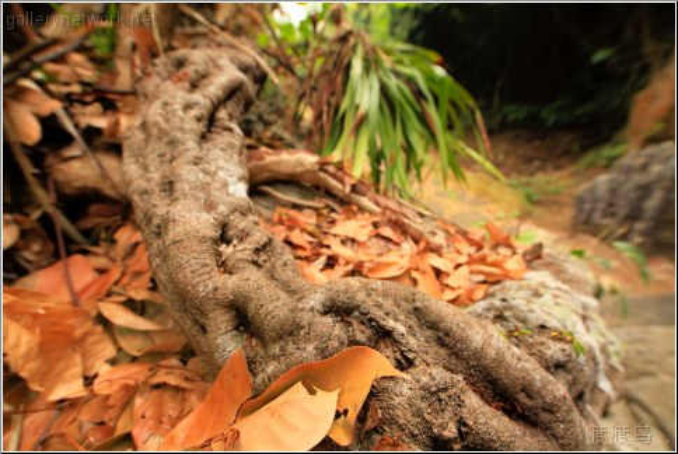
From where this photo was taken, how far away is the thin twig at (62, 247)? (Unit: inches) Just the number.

20.2

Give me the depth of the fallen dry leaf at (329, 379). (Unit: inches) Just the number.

11.7

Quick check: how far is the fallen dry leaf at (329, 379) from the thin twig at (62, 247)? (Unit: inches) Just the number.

15.9

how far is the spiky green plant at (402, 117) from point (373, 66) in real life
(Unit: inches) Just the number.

4.9

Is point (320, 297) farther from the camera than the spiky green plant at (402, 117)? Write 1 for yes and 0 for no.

0

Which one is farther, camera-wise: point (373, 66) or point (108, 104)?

point (373, 66)

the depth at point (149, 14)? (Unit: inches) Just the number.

28.3

